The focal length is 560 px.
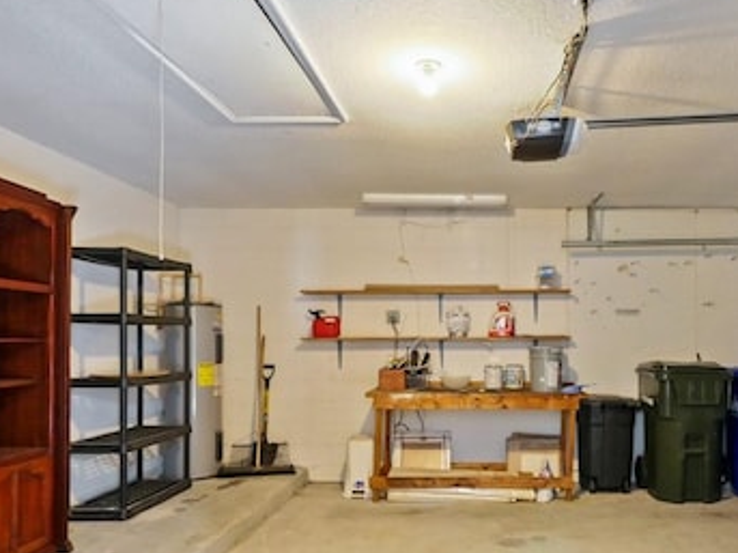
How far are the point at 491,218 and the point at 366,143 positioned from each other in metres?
1.98

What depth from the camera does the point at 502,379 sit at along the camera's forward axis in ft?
15.5

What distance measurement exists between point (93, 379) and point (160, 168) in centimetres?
158

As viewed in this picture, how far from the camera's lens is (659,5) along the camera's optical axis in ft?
6.61

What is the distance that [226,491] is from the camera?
464cm

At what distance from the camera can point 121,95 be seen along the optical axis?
3402mm

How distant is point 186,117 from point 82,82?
0.49 metres

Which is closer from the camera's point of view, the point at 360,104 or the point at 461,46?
the point at 461,46

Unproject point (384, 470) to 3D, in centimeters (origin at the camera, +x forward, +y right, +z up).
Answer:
(472, 15, -168)

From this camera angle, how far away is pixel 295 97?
3158mm

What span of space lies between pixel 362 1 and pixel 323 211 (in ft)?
11.4

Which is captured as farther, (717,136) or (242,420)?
(242,420)

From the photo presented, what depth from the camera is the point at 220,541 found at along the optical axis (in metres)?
3.57

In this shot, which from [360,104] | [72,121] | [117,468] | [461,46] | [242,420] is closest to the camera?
[461,46]

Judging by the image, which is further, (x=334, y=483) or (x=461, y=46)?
(x=334, y=483)

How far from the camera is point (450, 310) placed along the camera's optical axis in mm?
5303

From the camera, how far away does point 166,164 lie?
179 inches

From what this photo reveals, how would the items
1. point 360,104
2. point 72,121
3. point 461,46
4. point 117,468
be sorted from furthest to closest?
point 117,468 > point 72,121 > point 360,104 > point 461,46

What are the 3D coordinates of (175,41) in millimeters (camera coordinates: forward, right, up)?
(2734, -755, 954)

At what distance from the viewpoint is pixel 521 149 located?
265cm

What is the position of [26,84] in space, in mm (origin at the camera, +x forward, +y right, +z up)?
(3375, -1617, 905)

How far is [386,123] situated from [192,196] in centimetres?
263

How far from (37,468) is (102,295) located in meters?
1.59
